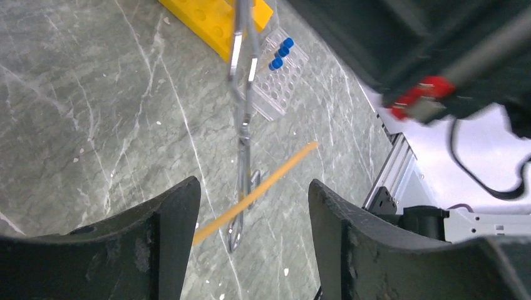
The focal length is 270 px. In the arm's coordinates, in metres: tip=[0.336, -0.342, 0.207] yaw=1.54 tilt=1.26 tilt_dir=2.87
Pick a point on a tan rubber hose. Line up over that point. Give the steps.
Tan rubber hose: at (257, 190)
Where the gripper would land: (152, 206)
Error right in the image ~ 0.141 m
Error up in the image ~ 0.032 m
Image right, in the arm's axes = (cos(yaw), sin(yaw)) = (cos(1.54), sin(1.54)) = (0.031, 1.000)
Image up, in the arm's axes = (-sin(yaw), cos(yaw)) = (-1.000, 0.031)
Move = error right * image right + error up * image up = 0.141 * (0.031, 1.000) + 0.032 * (-1.000, 0.031) = (-0.028, 0.142) m
New position = tip + move = (0.336, -0.342) + (-0.028, 0.142) = (0.308, -0.200) m
Length of the move = sqrt((-0.028)**2 + 0.142**2) = 0.145 m
Already lined up (within 0.02 m)? 0.145 >= 0.02, so no
